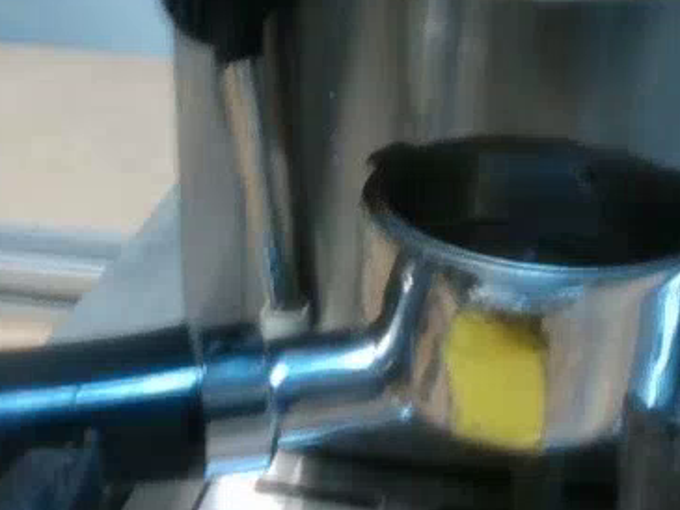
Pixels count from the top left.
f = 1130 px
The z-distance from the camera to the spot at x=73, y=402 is 21 centimetres.
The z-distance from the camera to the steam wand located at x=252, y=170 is 29 centimetres.
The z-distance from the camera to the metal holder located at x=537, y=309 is 20 centimetres.
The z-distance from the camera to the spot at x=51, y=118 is 67 centimetres.
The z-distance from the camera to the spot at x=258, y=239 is 30 centimetres.
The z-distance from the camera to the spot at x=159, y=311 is 39 centimetres.
